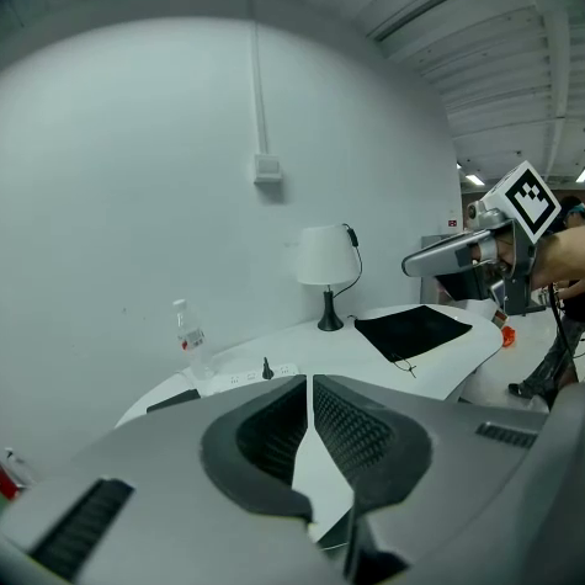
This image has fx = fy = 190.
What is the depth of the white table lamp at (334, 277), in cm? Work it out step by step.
Real span ~ 17.8 cm
Edge pixels: (300, 281), (358, 275)
Span in the image = sqrt((358 - 300)**2 + (281 - 275)**2) = 58 px
Distance = focal length * real span / span in the image = 190 * 17.8 / 58 = 58.3 cm
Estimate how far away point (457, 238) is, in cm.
20.0
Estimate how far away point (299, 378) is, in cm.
10.3
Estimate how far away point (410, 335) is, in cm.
53.8
